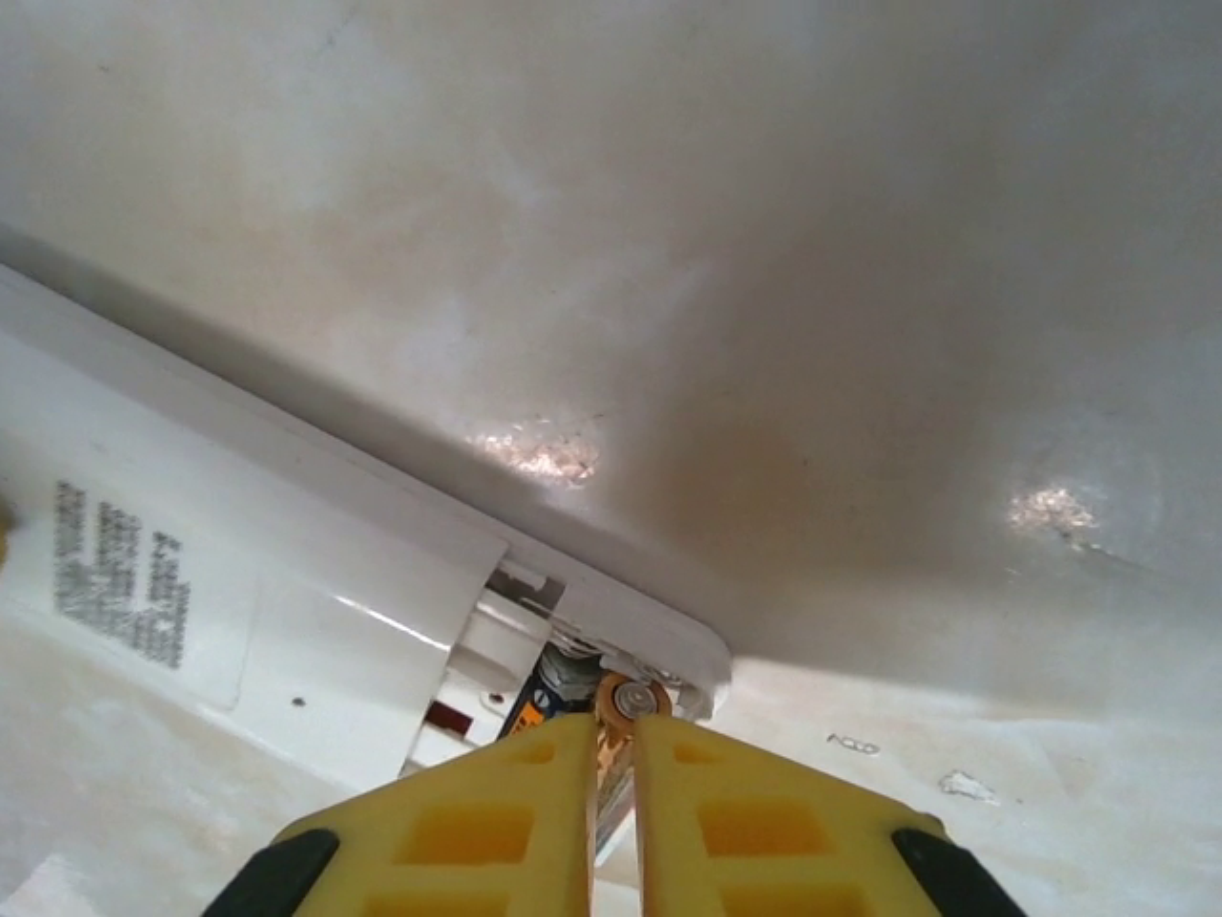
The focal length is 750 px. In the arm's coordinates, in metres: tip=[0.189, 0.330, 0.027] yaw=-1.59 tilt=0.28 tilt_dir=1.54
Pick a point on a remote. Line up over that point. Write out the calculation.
Remote: pixel (249, 554)
Where the gripper would land: (628, 717)
Offset right in the image: about -0.049 m
Offset up in the image: about 0.020 m
Image right, in the arm's axes = (cos(yaw), sin(yaw)) = (cos(-1.59), sin(-1.59)) = (-0.019, -1.000)
Image up, in the arm's axes = (-sin(yaw), cos(yaw)) = (1.000, -0.019)
Move = offset right * image right + offset up * image up = -0.049 * (-0.019, -1.000) + 0.020 * (1.000, -0.019) = (0.021, 0.049) m
New position = tip + move = (0.189, 0.330) + (0.021, 0.049) = (0.210, 0.379) m
Distance to move = sqrt(0.021^2 + 0.049^2) = 0.053 m
Lined up before moving (within 0.02 m)? 0.053 >= 0.02, so no
